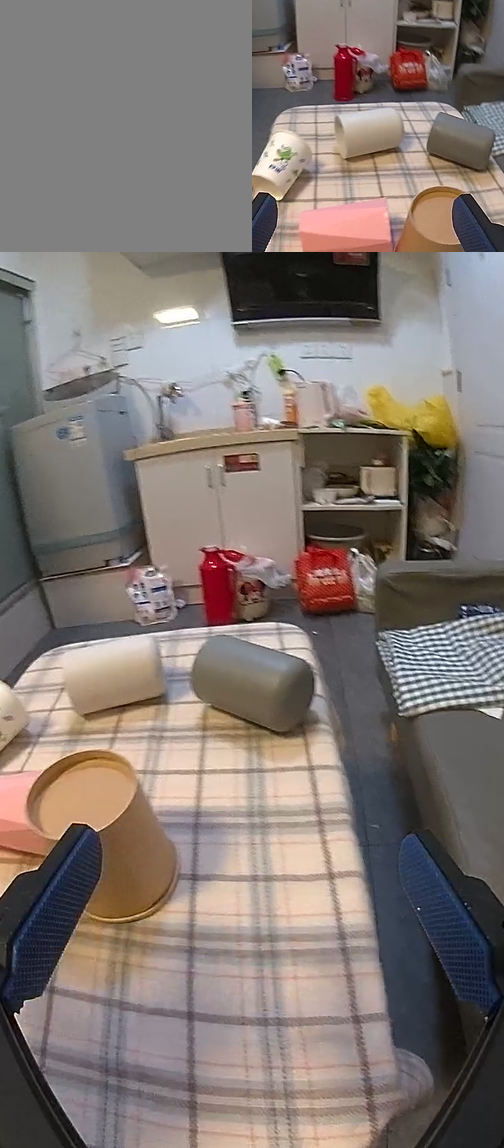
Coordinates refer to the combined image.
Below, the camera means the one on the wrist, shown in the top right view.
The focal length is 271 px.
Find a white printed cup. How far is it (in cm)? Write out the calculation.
Pixel: (280, 165)
Edges: (259, 157), (298, 177)
Span in the image = sqrt((298 - 259)^2 + (177 - 157)^2) = 44 px
Real span ≈ 6.1 cm
Depth = focal length * real span / span in the image = 271 * 6.1 / 44 = 37.6 cm
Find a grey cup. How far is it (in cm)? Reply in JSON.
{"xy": [462, 141], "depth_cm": 40.4}
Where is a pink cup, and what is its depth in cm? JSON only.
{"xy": [348, 233], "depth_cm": 26.2}
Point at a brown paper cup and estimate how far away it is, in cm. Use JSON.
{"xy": [431, 246], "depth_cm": 21.8}
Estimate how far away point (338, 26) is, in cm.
182.1
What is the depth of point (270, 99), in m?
1.78
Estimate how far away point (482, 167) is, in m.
0.41
